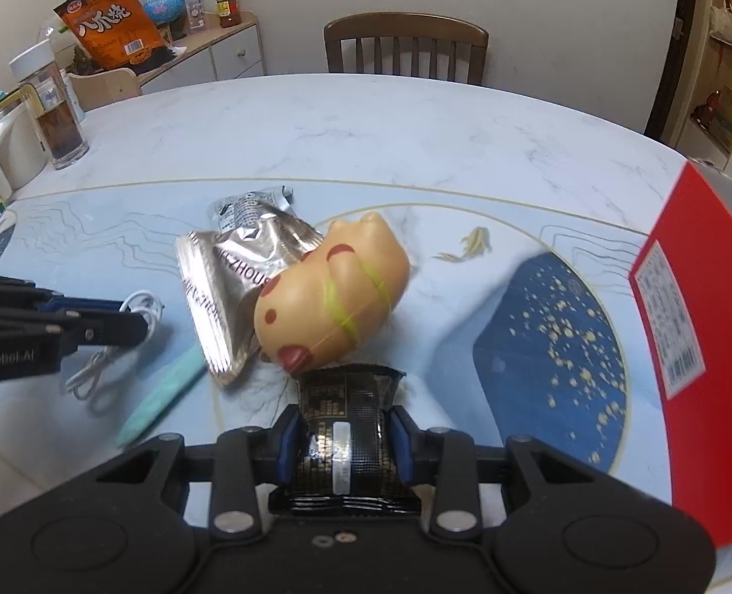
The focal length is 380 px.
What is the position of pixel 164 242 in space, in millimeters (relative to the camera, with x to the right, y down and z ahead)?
(-159, -46, 267)

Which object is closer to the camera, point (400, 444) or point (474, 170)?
point (400, 444)

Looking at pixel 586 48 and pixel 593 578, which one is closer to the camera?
pixel 593 578

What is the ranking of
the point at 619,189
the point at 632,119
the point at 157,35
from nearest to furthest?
the point at 619,189, the point at 157,35, the point at 632,119

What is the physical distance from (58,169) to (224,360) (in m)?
0.49

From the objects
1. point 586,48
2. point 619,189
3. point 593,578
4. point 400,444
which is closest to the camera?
point 593,578

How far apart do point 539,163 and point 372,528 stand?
0.37 meters

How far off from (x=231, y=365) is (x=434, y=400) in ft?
0.34

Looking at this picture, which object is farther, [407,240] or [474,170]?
[474,170]

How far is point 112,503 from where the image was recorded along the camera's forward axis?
48 mm

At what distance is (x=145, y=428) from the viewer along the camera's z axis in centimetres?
16.6

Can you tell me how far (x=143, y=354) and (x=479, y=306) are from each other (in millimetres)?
208

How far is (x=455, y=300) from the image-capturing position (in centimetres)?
22.5

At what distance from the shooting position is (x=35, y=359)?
10.3 cm

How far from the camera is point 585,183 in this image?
0.32 meters

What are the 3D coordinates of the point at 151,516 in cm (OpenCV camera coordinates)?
(-3.5, 3.6, 4.7)

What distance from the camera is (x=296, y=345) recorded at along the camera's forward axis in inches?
5.11

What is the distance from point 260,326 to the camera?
0.13 m

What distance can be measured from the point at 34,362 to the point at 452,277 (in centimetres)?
23.0

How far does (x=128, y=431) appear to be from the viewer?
0.532ft

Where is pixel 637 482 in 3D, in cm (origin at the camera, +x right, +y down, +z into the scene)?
(15.0, 9.6, 14.6)

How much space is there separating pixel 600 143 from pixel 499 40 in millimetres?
741

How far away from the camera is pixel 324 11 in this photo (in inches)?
34.82
